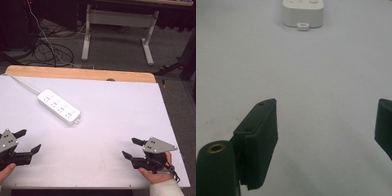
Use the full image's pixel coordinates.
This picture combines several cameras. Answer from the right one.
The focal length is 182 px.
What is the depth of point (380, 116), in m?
0.093
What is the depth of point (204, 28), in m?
0.281
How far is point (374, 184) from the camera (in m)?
0.147
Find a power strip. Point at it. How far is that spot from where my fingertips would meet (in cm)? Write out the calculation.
Where the fingertips would meet: pixel (321, 110), depth ≈ 11.2 cm
Power strip: pixel (303, 12), depth ≈ 28.5 cm
Forward = object depth - fingertip depth = 28.5 - 11.2 = 17.3 cm
Right of the fingertips ≈ -1.4 cm
Down from the fingertips ≈ -14.4 cm
Distance = sqrt(forward^2 + right^2 + down^2) = sqrt(17.3^2 + (-1.4)^2 + (-14.4)^2) = 22.6 cm
